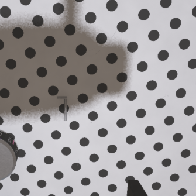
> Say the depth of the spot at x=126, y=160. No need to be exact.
around 56 cm
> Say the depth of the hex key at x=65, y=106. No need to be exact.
around 51 cm
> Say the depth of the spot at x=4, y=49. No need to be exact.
around 47 cm
